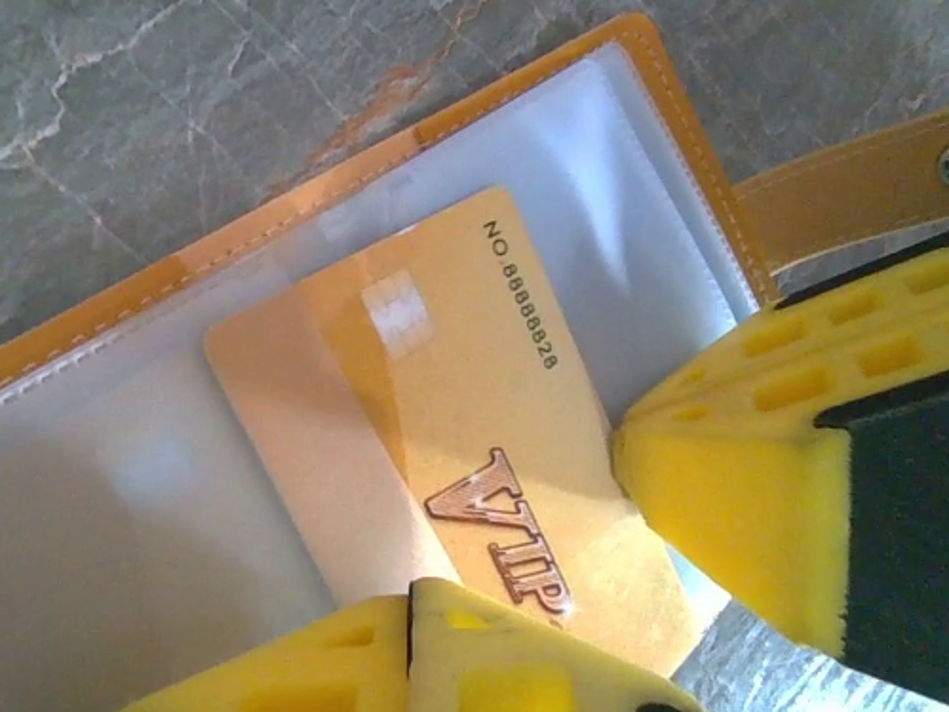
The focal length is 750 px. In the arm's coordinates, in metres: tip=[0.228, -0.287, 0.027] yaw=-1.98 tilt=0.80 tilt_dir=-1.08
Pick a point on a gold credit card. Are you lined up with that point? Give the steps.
Gold credit card: at (411, 393)
Where the gripper would land if it went straight down: (363, 603)
Error right in the image ≈ 0.004 m
Error up in the image ≈ 0.029 m
Image right, in the arm's axes = (cos(yaw), sin(yaw)) = (cos(-1.98), sin(-1.98)) = (-0.398, -0.917)
Image up, in the arm's axes = (-sin(yaw), cos(yaw)) = (0.917, -0.398)
Move = error right * image right + error up * image up = 0.004 * (-0.398, -0.917) + 0.029 * (0.917, -0.398) = (0.025, -0.015) m
Target = tip + move = (0.228, -0.287) + (0.025, -0.015) = (0.253, -0.302) m
Distance to move = sqrt(0.025^2 + (-0.015)^2) = 0.029 m
Lined up (within 0.02 m)? 0.029 >= 0.02, so no
